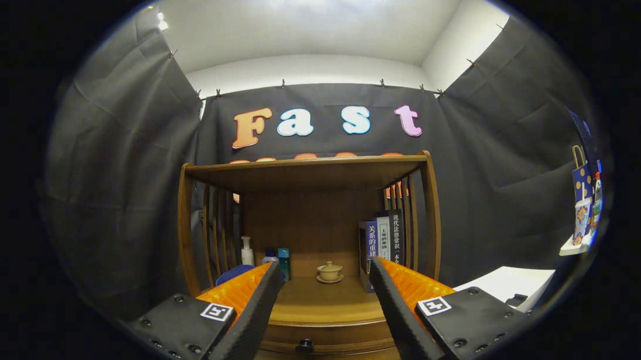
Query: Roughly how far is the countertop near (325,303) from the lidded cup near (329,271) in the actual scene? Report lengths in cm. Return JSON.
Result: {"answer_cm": 13.9}
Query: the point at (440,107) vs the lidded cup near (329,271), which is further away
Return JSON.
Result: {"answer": "point at (440,107)"}
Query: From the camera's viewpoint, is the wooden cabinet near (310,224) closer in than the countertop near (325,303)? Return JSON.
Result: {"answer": false}
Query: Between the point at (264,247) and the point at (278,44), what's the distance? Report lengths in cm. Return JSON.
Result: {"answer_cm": 249.9}
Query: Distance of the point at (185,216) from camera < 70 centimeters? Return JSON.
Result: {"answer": true}
